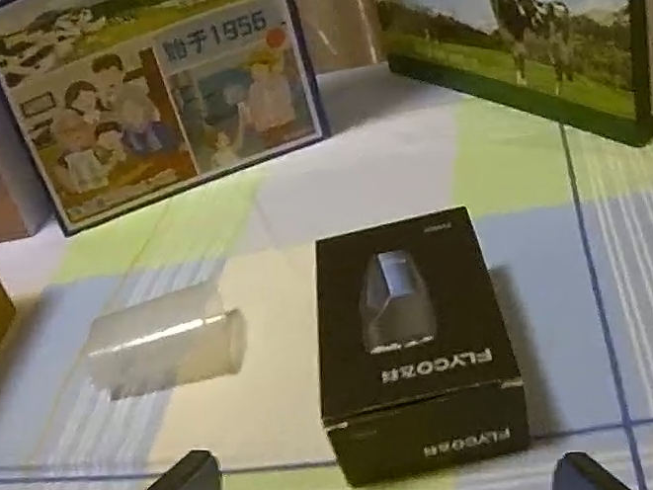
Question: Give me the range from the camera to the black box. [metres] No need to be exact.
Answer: I'd say 0.29 m.

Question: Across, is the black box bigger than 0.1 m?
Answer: no

